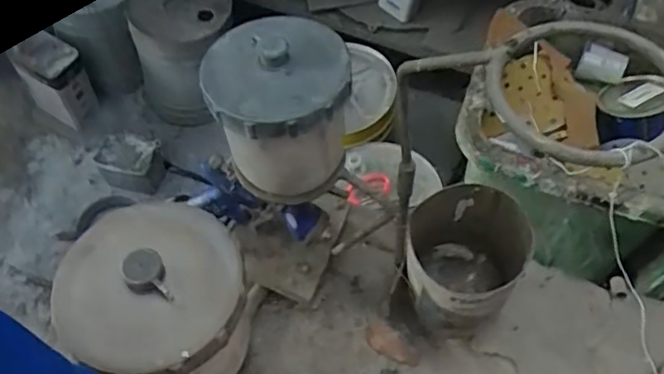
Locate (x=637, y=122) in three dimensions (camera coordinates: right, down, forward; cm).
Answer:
(54.8, -11.6, 109.6)

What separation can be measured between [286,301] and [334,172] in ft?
0.72

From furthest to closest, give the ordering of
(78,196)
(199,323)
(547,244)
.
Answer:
(78,196)
(547,244)
(199,323)

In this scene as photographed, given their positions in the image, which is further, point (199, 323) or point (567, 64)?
point (567, 64)

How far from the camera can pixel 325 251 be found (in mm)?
631

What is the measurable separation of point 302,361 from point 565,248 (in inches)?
28.86

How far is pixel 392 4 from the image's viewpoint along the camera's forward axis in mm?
1800

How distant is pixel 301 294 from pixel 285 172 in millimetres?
202

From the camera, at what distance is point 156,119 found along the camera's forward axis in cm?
189.5

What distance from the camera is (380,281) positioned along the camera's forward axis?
65.1cm

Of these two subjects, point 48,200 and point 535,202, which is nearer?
point 535,202

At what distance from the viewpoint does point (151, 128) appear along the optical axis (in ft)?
6.30

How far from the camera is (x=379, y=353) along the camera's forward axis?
2.009 ft

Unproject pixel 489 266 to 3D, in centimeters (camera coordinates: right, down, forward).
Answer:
(17.0, 8.6, 65.7)

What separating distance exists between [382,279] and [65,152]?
1509 mm

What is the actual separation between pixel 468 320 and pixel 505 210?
10.7 centimetres

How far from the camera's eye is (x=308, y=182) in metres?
0.46

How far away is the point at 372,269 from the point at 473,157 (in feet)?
1.41

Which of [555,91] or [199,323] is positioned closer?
[199,323]

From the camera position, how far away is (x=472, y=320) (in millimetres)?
556

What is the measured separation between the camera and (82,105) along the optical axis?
1.84 metres

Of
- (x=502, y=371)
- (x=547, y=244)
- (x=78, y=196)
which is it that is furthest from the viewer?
(x=78, y=196)

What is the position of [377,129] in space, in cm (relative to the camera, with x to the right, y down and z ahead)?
(10.7, -13.3, 141.5)
